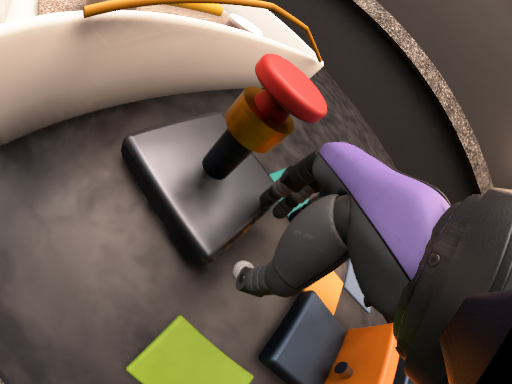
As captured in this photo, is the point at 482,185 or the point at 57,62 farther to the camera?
the point at 482,185

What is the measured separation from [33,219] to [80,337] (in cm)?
8.5

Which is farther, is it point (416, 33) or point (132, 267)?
point (416, 33)

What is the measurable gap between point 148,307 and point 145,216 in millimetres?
69

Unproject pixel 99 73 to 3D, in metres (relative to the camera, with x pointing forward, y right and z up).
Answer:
(0.121, -0.123, 0.093)

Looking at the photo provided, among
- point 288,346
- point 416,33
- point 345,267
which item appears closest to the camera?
point 288,346

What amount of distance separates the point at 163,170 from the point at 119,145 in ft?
0.193

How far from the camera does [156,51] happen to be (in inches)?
5.74

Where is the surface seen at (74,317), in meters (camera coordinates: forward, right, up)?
(0.087, -0.115, -0.080)

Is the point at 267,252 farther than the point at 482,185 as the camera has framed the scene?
No

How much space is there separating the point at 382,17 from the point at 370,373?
1.407m

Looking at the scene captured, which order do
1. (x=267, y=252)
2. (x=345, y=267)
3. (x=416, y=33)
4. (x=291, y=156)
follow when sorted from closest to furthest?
(x=267, y=252) → (x=345, y=267) → (x=291, y=156) → (x=416, y=33)

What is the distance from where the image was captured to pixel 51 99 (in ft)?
0.331

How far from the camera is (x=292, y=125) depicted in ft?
0.467

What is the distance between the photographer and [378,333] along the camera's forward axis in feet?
0.525

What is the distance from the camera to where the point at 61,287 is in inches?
3.55

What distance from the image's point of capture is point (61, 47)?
2.98 inches

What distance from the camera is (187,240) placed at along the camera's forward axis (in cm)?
14.3

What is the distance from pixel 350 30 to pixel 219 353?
59.66 inches

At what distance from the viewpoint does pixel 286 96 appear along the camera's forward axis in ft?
0.330

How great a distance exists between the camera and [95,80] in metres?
0.124

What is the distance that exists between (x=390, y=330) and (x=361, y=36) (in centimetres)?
143.0

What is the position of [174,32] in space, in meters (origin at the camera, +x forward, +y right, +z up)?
(0.139, -0.068, 0.134)
